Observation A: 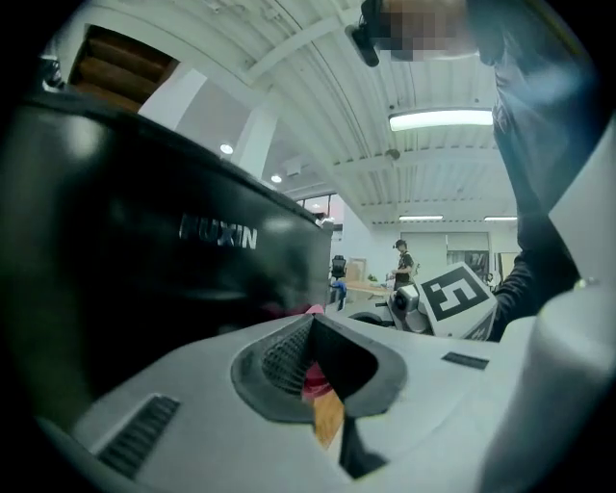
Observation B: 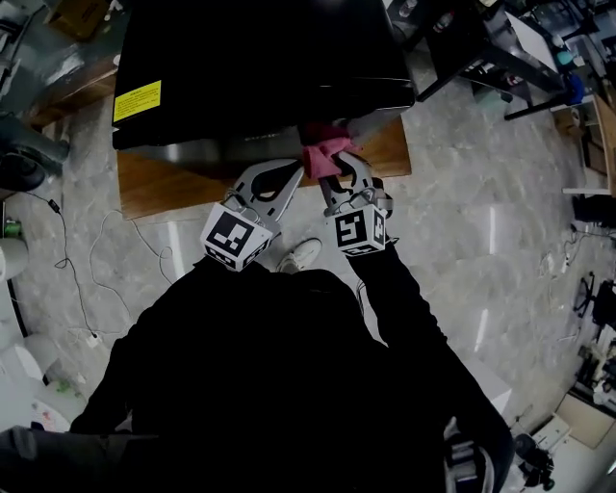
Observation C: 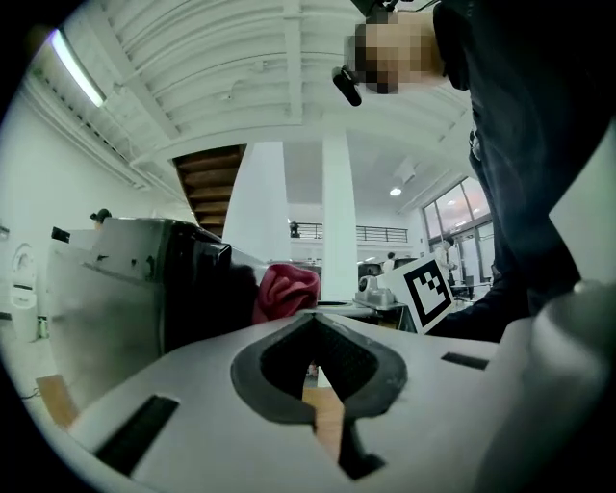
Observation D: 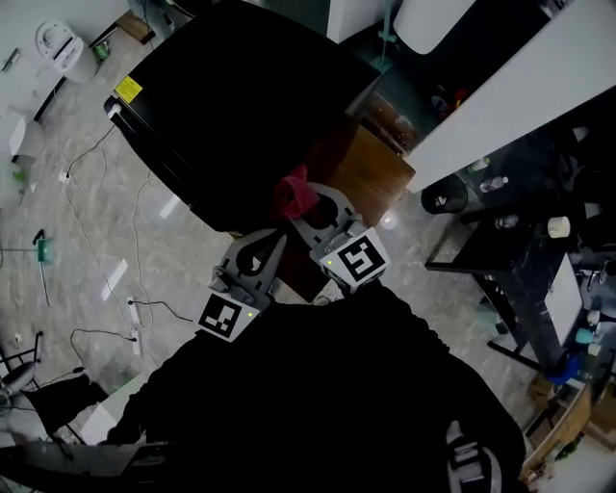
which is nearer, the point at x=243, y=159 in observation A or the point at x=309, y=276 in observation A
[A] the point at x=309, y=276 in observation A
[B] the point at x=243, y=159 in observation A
A
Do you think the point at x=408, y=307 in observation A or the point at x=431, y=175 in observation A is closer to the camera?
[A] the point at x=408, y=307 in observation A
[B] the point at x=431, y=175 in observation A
A
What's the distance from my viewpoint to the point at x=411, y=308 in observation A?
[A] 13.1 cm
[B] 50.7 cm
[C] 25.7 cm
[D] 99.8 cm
A
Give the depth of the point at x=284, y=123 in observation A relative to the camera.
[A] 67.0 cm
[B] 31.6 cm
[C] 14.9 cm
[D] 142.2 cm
D
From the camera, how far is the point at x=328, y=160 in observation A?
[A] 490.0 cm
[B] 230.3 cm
B
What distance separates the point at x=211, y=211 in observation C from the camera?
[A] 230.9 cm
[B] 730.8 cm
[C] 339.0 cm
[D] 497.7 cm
A
